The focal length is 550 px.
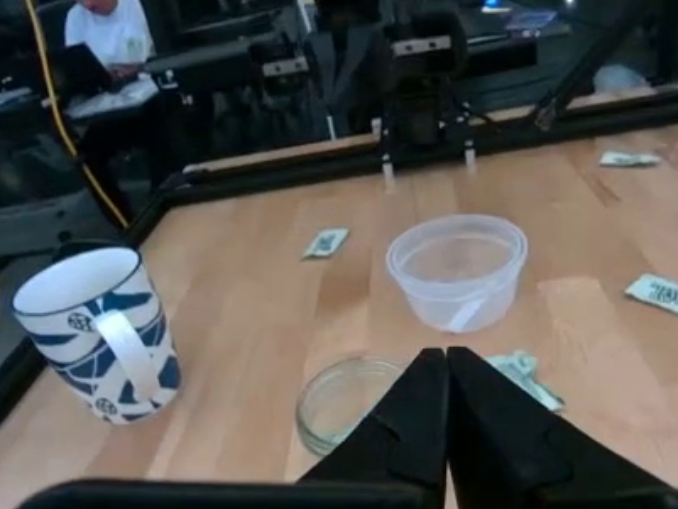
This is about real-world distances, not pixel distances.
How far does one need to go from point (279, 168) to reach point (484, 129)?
280 mm

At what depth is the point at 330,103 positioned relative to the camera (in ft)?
1.447

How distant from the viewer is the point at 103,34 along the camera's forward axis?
2.144 meters

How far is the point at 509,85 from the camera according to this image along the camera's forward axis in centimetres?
102.9

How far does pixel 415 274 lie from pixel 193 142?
5.618 feet

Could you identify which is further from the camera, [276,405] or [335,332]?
[335,332]

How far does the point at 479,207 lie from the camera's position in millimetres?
577

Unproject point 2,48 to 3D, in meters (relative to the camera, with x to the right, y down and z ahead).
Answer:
(-1.867, -1.145, 3.213)

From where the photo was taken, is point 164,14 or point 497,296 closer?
point 497,296

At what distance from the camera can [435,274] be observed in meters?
0.452

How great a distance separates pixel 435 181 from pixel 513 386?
0.590 meters

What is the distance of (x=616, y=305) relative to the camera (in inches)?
15.35

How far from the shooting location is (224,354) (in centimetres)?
44.5

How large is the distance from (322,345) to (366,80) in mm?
221

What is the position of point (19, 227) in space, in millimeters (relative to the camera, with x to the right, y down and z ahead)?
(-1846, -153, 3300)

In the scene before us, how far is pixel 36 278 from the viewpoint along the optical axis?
0.387 meters

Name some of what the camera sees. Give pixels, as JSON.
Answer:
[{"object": "wider translucent plastic cup", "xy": [457, 273]}]

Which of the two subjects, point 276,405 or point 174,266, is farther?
point 174,266
